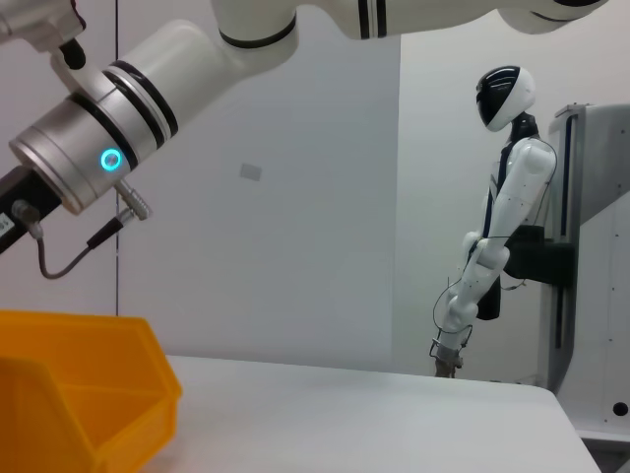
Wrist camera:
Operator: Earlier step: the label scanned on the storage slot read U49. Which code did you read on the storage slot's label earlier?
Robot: The storage slot's label read U49.
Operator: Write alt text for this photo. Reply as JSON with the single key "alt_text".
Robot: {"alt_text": "A white robot arm with black bands and a glowing blue ring reaches over a white table, with a plastic bin at the left and a humanoid robot in the background."}
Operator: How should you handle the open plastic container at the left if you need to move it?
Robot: Grip it firmly by its rim or wall and keep it level so that anything inside doesn't spill.
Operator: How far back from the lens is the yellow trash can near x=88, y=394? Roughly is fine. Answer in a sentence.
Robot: The camera is 0.5 m from the yellow trash can near x=88, y=394.
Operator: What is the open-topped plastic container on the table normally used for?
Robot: Holding or sorting items
